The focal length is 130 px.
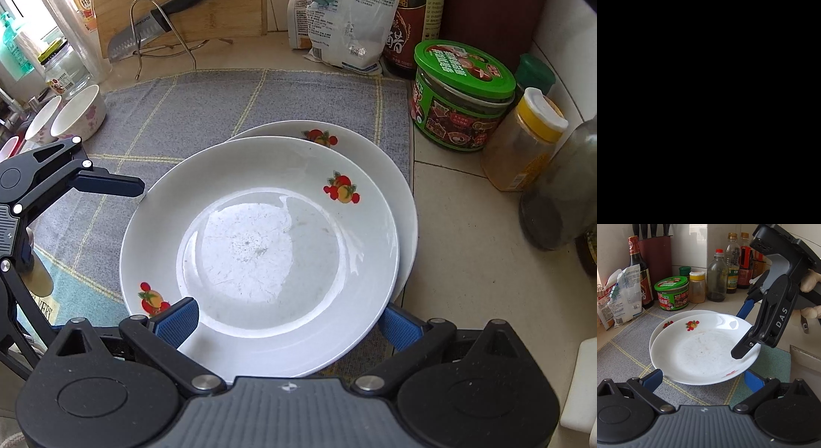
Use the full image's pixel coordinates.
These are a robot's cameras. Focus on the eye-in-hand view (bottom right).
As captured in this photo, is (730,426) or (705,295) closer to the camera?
(730,426)

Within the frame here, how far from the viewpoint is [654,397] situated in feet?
0.218

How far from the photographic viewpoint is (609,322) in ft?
0.982

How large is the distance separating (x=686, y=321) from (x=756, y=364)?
0.538 feet

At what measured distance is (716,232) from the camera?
328 mm

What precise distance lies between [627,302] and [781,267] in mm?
364

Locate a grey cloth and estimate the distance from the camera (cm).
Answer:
(619,354), 23.9 cm

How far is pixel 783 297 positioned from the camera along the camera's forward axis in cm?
10.7

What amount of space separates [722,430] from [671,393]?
171 mm

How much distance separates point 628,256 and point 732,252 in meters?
0.371

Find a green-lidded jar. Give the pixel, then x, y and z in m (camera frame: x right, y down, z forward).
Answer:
[671,294], at (-0.104, -0.115, 0.333)

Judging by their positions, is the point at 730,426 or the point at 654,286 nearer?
the point at 730,426

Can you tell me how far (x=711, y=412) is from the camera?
5.7cm

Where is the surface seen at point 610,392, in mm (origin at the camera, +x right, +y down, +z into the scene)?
(-75, 43, 69)

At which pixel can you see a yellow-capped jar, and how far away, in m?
(697, 286), 0.376 m

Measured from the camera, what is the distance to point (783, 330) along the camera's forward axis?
0.111m

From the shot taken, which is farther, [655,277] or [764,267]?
[764,267]

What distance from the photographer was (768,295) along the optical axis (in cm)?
14.0

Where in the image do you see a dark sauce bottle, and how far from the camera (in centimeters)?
(646, 284), 33.7 centimeters

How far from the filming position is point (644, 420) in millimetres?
46

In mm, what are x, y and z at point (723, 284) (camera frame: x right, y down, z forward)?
(48, -164, 387)
